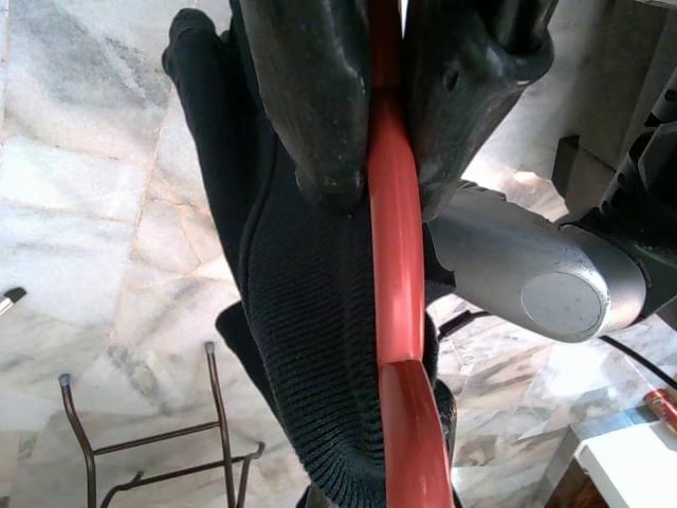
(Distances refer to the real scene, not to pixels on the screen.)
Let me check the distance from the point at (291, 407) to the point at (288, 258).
3.8 centimetres.
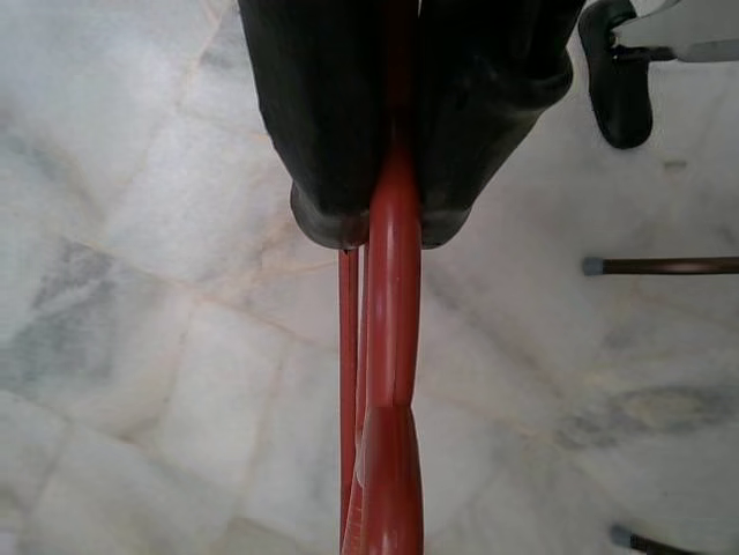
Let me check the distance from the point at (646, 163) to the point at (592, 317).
21.8 centimetres.
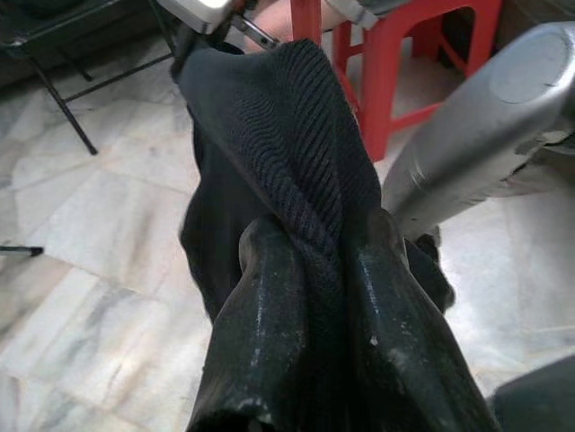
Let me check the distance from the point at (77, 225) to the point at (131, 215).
17.9 centimetres.
